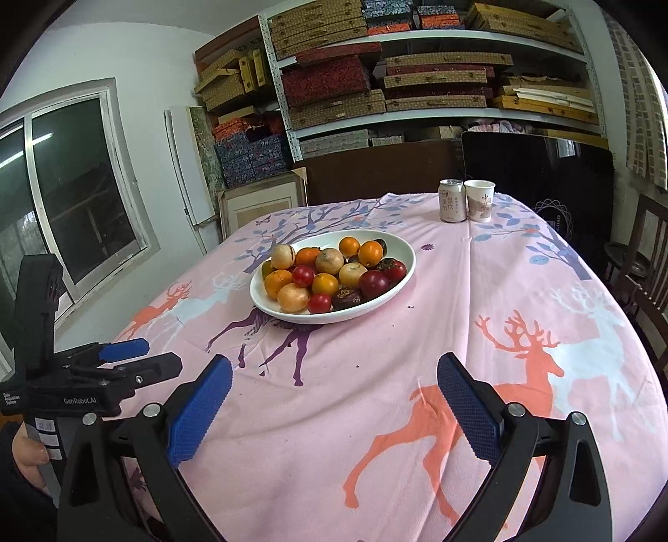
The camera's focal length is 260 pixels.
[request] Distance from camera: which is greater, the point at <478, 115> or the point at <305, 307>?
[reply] the point at <478, 115>
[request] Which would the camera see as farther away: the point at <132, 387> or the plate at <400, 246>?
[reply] the plate at <400, 246>
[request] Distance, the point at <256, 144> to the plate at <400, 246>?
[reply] 147.0 centimetres
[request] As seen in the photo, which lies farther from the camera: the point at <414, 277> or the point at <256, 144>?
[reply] the point at <256, 144>
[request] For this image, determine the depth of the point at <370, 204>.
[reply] 71.5 centimetres
